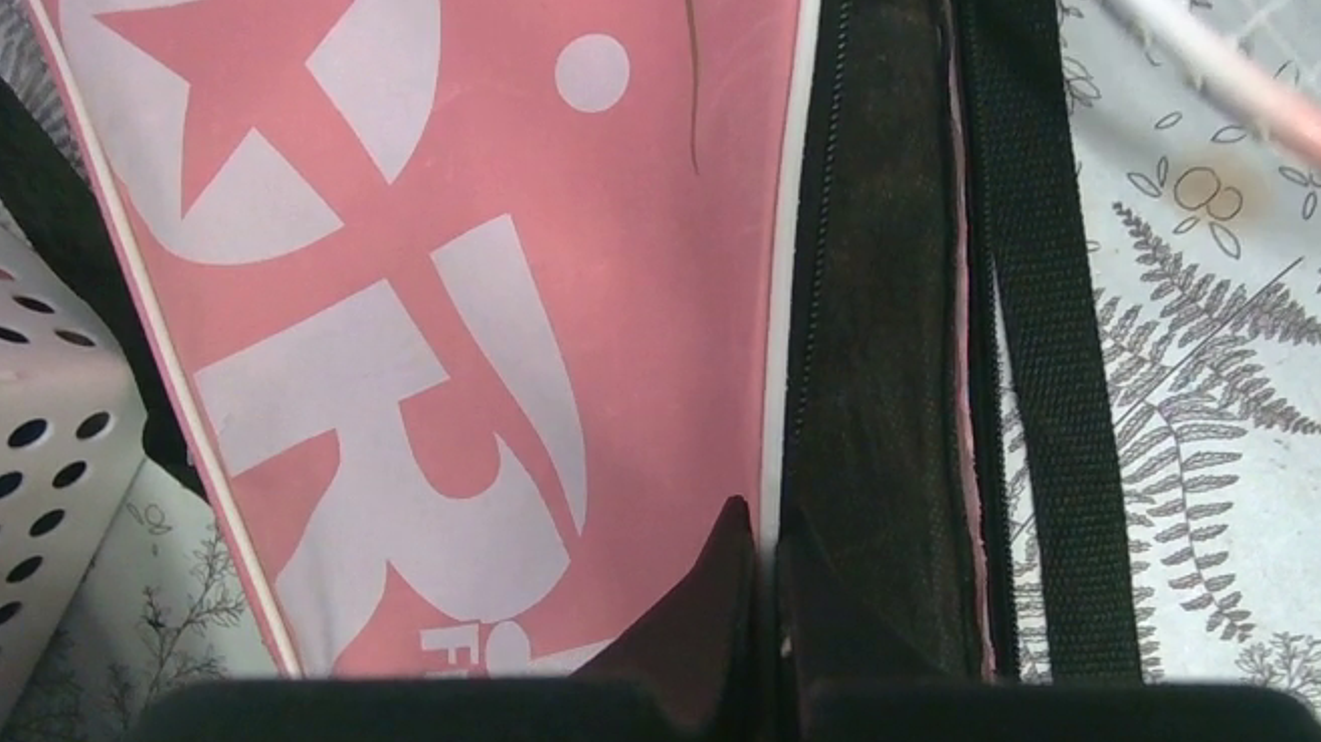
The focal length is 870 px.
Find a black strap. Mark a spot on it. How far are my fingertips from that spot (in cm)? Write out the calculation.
Where the fingertips would meet: pixel (772, 516), depth ≈ 14.9 cm
Black strap: pixel (1026, 206), depth ≈ 18.2 cm
Ahead = object depth - fingertip depth = 18.2 - 14.9 = 3.3 cm
Right of the fingertips ≈ 5.3 cm
Down from the fingertips ≈ -6.1 cm
Total distance = √(ahead² + right² + down²) = √(3.3² + 5.3² + (-6.1)²) = 8.7 cm
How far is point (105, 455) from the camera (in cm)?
22.3
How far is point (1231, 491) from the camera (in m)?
0.178
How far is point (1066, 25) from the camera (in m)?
0.178
